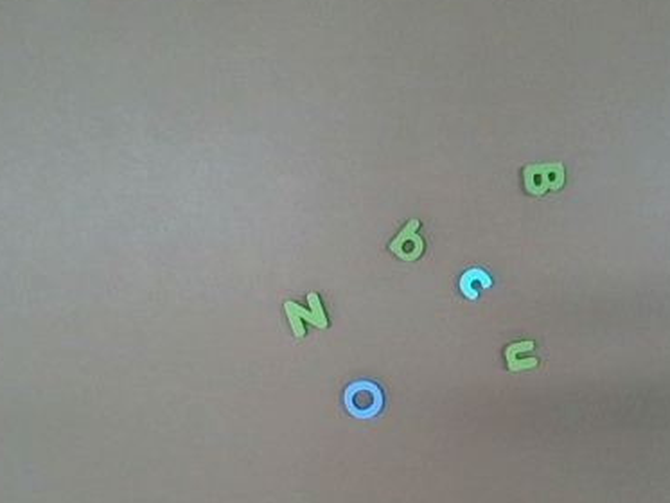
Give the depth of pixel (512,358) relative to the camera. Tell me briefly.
I'd estimate 57.9 centimetres.
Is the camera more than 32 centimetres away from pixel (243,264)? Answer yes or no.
Yes
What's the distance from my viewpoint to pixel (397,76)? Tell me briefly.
It's roughly 58.7 centimetres from the lens.
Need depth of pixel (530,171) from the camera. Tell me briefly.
It's 57.5 centimetres away.
